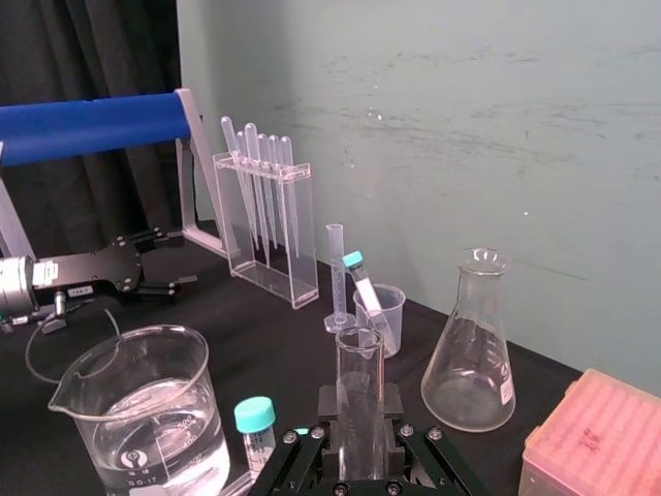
**Give an estimate of the distance between the surface at (300, 200) and the surface at (39, 180). Give it in cm.**
The distance is about 86.8 centimetres.

**Need the farther of the surface at (619, 220) and the surface at (366, 68) from the camera.**
My answer is the surface at (366, 68).

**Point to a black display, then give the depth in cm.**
The camera can't see the black display from here.

**At which pixel can you see a tube, and how far away, in cm?**
(357, 398), 14.6 centimetres

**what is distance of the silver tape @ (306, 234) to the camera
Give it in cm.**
I can't spot any silver tape.

